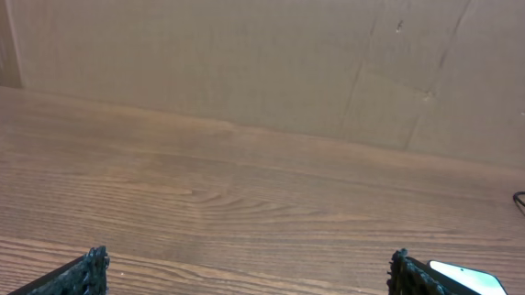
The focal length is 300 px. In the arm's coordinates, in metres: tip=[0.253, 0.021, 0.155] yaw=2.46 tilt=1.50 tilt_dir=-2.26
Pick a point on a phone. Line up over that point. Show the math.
Phone: pixel (477, 280)
Going straight down, the gripper lands: below the picture
Error right in the picture ≈ 0.274 m
Error up in the picture ≈ 0.150 m
Picture right, in the arm's axes = (cos(yaw), sin(yaw)) = (cos(2.46), sin(2.46)) = (-0.777, 0.630)
Picture up, in the arm's axes = (-sin(yaw), cos(yaw)) = (-0.630, -0.777)
Move = error right · picture right + error up · picture up = 0.274 · (-0.777, 0.630) + 0.150 · (-0.630, -0.777) = (-0.307, 0.056) m
New position = tip + move = (0.253, 0.021) + (-0.307, 0.056) = (-0.054, 0.077) m
Distance to move = √((-0.307)² + 0.056²) = 0.312 m
Lined up to begin with (within 0.02 m)? 0.312 ≥ 0.02, so no
